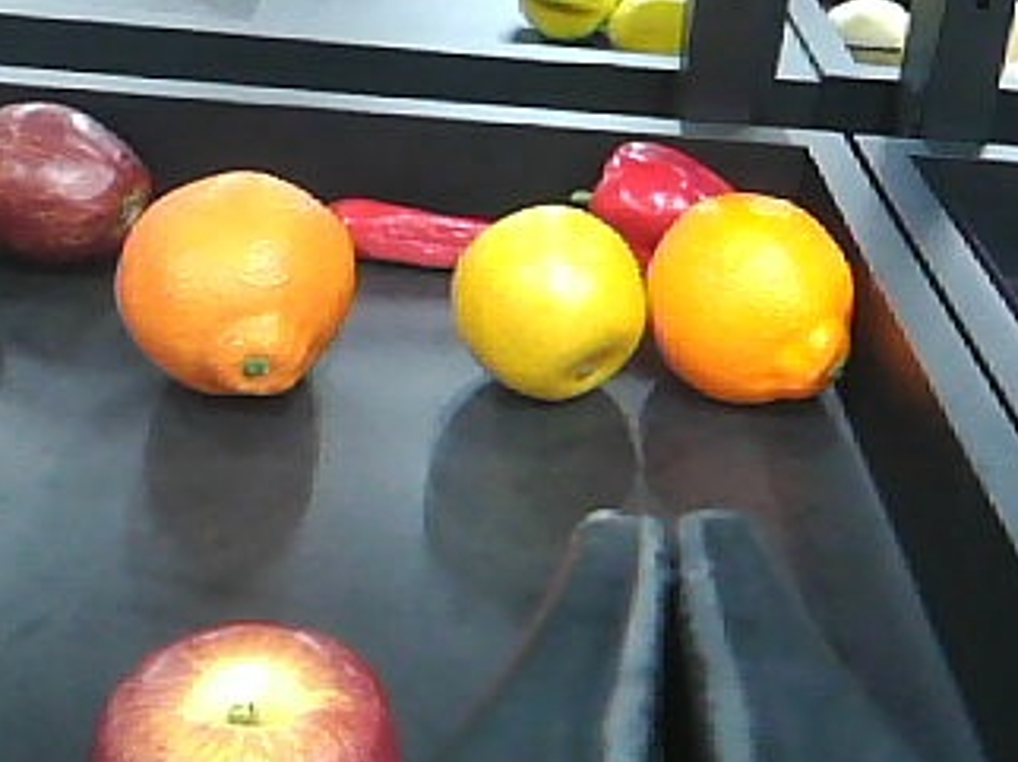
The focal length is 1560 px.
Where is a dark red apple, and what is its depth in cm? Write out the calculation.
Pixel: (58, 188)
Edge pixels: (7, 245), (91, 118)
Apparent size = √((91 - 7)² + (245 - 118)²) = 152 px
Physical size ≈ 6.9 cm
Depth = focal length · physical size / apparent size = 1560 · 6.9 / 152 = 70.8 cm
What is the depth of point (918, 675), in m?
0.549
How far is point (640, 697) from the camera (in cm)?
9.0
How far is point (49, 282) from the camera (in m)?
0.738
